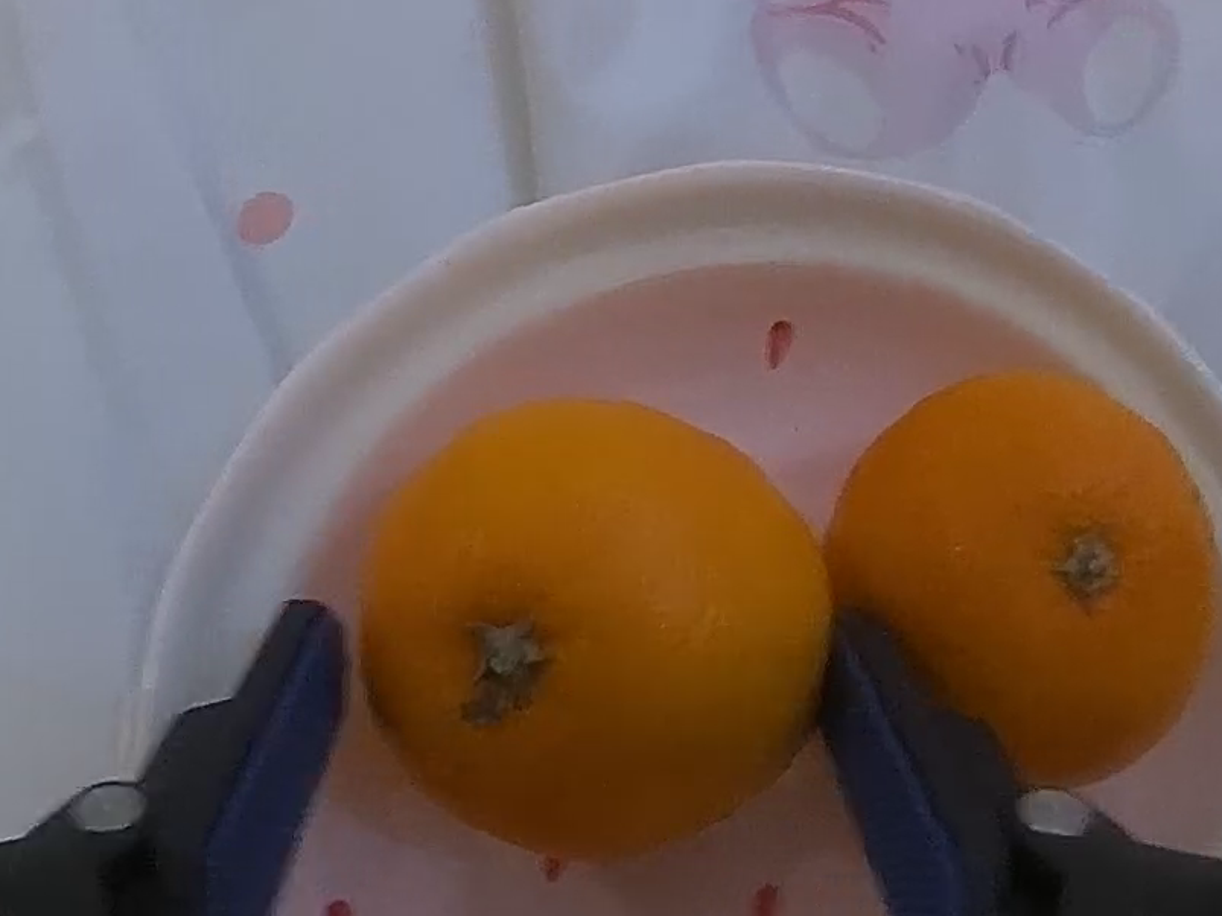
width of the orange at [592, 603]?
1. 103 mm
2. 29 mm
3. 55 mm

3

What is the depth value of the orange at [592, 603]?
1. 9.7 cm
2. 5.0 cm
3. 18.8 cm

1

